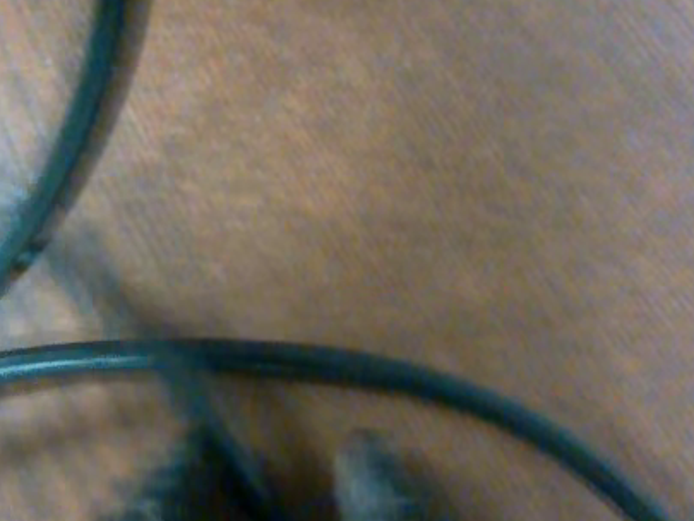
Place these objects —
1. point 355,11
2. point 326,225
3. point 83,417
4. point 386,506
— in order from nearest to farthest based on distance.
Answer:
point 386,506 < point 83,417 < point 326,225 < point 355,11

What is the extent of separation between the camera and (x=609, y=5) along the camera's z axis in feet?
0.509

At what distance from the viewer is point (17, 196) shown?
0.107m

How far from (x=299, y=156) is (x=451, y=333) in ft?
0.163

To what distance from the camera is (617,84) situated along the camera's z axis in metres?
0.147

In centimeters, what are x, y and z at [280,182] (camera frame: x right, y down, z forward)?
(-1.5, -1.7, 12.0)

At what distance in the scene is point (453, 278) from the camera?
0.396 ft

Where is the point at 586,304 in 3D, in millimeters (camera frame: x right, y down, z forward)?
(50, 9, 125)

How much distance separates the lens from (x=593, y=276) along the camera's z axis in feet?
0.417

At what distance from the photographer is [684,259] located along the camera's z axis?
13.3 centimetres

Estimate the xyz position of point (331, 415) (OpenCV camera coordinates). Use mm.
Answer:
(-3, 30, 106)

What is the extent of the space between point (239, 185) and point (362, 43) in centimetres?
4.9

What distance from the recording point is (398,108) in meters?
0.132

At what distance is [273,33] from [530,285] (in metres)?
0.083

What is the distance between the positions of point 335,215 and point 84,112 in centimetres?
6.0

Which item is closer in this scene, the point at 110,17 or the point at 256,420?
the point at 256,420

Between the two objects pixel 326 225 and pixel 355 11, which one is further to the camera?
pixel 355 11

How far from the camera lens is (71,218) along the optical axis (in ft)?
0.355

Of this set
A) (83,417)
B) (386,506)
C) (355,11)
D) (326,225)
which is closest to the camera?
(386,506)

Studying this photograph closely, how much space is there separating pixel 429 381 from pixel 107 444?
6.2 cm

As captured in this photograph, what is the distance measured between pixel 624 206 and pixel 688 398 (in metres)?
0.043

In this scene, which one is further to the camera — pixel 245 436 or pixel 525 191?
pixel 525 191

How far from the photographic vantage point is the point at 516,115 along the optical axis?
13.8cm
